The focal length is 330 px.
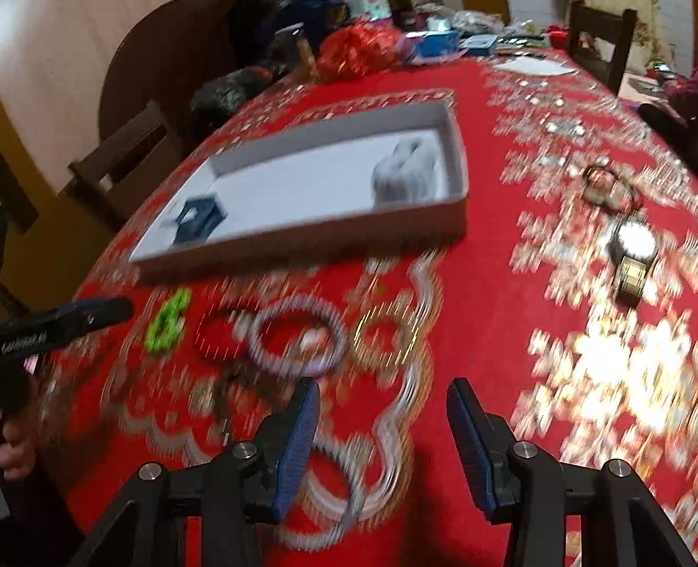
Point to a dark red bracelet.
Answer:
(217, 332)

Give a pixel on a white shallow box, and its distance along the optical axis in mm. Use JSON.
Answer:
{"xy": [457, 148], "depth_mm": 251}

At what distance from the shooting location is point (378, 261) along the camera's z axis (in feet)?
0.75

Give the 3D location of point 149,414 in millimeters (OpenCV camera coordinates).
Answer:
(-152, 95, 201)

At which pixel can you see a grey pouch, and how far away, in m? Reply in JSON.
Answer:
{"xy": [407, 169], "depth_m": 0.212}

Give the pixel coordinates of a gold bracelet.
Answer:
(385, 335)

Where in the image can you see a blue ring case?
(199, 219)

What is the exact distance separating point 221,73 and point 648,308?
1559 millimetres

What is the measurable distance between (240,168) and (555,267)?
41.5cm

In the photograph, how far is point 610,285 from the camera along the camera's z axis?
0.16 metres

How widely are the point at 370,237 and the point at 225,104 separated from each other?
91.0cm

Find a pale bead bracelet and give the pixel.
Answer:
(297,343)

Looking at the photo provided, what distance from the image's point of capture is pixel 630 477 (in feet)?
0.16

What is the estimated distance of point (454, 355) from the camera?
166mm

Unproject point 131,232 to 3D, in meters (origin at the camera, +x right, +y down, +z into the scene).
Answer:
(-0.361, -0.089, 0.457)

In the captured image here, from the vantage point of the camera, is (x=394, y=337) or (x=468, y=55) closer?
(x=394, y=337)

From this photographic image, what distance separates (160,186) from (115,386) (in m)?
0.46

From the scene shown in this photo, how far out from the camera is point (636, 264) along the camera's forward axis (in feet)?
0.49

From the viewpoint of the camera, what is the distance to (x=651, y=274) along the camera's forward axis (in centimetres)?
15.0

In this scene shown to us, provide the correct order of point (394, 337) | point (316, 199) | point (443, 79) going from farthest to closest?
point (443, 79)
point (316, 199)
point (394, 337)

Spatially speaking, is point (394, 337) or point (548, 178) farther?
point (548, 178)

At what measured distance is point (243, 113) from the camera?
751mm

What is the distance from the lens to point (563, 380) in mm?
135
